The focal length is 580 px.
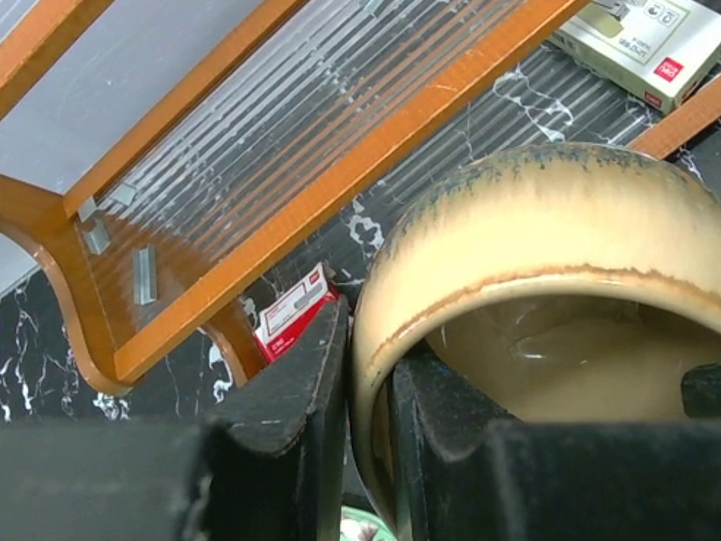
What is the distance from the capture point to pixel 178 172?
0.355 meters

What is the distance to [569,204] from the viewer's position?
102mm

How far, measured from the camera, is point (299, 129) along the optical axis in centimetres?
33.5

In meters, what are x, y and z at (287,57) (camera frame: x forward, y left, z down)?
(0.341, 0.043, -0.128)

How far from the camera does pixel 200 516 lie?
39 mm

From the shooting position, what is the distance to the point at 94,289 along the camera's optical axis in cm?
35.7

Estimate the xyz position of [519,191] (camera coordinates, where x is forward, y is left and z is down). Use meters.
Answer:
(0.108, -0.030, -0.015)

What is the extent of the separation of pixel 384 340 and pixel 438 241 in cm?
2.2

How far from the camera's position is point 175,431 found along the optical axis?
3.5 cm

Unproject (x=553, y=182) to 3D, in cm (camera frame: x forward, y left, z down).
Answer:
(10.7, -3.7, -1.7)

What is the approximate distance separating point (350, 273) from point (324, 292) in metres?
0.043

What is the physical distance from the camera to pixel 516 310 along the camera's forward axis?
0.158 m

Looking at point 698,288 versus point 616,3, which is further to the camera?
point 616,3

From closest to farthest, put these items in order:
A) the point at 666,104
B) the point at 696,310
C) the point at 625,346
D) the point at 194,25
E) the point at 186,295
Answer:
the point at 696,310 → the point at 625,346 → the point at 186,295 → the point at 666,104 → the point at 194,25

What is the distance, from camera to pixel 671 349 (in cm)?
14.4

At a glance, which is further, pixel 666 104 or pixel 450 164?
pixel 450 164

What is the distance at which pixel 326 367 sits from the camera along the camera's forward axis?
0.100 metres

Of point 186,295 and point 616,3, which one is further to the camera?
point 616,3

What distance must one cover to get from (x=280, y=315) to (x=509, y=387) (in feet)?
0.987

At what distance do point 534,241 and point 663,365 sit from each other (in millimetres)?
74

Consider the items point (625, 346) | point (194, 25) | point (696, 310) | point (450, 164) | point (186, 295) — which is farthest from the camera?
point (194, 25)

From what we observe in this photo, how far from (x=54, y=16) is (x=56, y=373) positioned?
487 mm

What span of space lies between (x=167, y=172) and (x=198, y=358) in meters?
0.209
